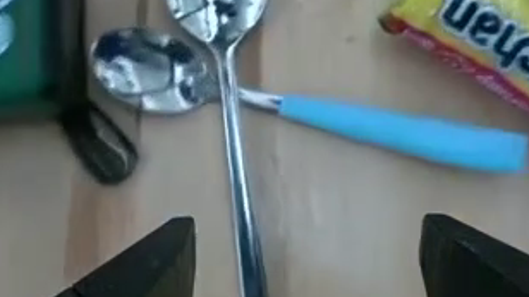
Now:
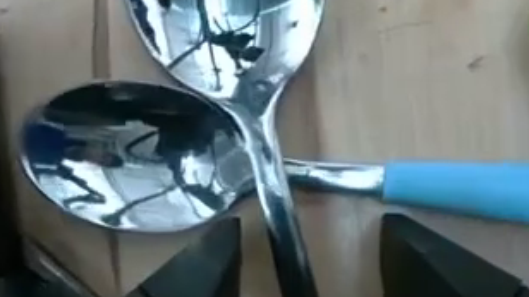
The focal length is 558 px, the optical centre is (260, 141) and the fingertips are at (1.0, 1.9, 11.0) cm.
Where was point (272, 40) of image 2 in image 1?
[239, 10]
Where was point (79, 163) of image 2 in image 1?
[127, 67]
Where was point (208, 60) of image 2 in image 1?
[204, 17]
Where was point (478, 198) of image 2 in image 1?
[328, 120]
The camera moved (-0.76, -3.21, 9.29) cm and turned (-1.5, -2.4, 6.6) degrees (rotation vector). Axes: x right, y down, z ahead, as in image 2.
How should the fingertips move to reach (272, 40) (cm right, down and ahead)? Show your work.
In image 1: (239, 10)
Lens distortion: small
Without the rotation = (239, 10) rotated by (1.5, 2.4, -6.6) degrees = (246, -3)
Shift in y = -3 - 40 = -43 px
Pixels from centre = -3 - 141 = -144 px
Depth = (focal length * move down - pixels from centre * move ahead) / shift = (558 * (-3.21) - (-144) * 9.29) / (-43) = (-1791.18 - (-1337.76)) / (-43) = -453.42 / (-43) = 10.5 cm
Right of the camera = (x - centre x) * depth / focal length = (272 - 260) * 10.5 / 558 = 0.2 cm
Down from the camera = (y - centre y) * depth / focal length = (40 - 141) * 10.5 / 558 = -1.9 cm
From the fingertips = (right, down, depth) - fingertips = (0.2, -1.9, 10.5) - (1.0, 1.9, 11.0) = (-0.8, -3.8, -0.5) cm
Would the fingertips close on that exact spot? no
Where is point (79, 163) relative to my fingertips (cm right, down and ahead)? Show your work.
In image 1: (127, 67)
Lens distortion: small
Without the rotation = (127, 67) rotated by (1.5, 2.4, -6.6) degrees = (143, 67)
Shift in y = 67 - 163 = -96 px
Pixels from centre = 67 - 141 = -74 px
Depth = (focal length * move down - pixels from centre * move ahead) / shift = (558 * (-3.21) - (-74) * 9.29) / (-96) = (-1791.18 - (-687.46)) / (-96) = -1103.72 / (-96) = 11.5 cm
Right of the camera = (x - centre x) * depth / focal length = (79 - 260) * 11.5 / 558 = -3.7 cm
Down from the camera = (y - centre y) * depth / focal length = (163 - 141) * 11.5 / 558 = 0.5 cm
From the fingertips = (right, down, depth) - fingertips = (-3.7, 0.5, 11.5) - (1.0, 1.9, 11.0) = (-4.7, -1.4, 0.5) cm
Would the fingertips close on that exact spot? maybe
